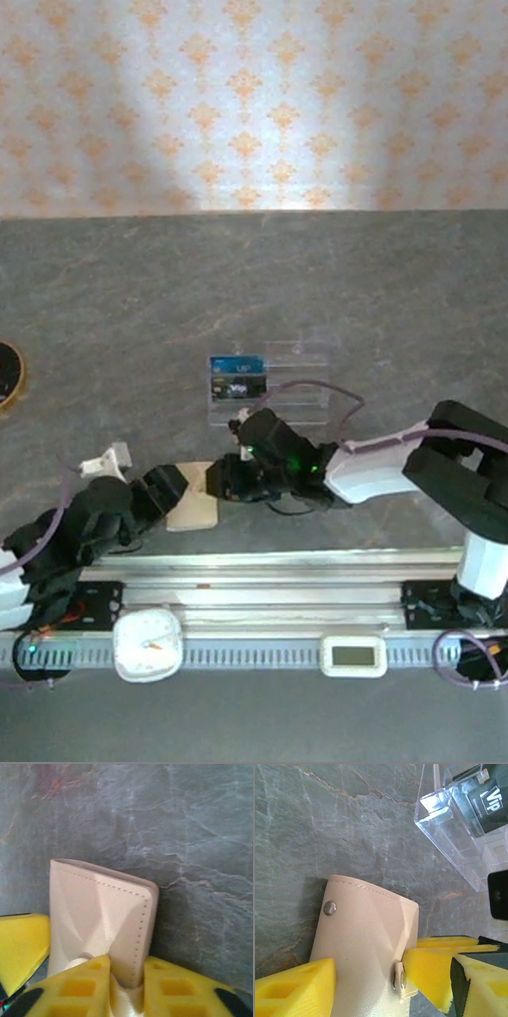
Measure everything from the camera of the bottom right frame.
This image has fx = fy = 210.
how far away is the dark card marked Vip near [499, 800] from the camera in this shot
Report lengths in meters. Somewhere near 0.186m.
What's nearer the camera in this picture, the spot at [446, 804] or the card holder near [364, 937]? It looks like the card holder near [364, 937] is nearer.
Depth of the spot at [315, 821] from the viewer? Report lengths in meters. Maybe 0.106m.
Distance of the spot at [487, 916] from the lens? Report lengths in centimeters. Somewhere near 36.5cm.
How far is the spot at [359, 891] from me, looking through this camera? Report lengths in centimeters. About 10.0cm.
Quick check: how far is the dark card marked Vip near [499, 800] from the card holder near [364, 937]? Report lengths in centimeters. Straight line: 18.1cm.
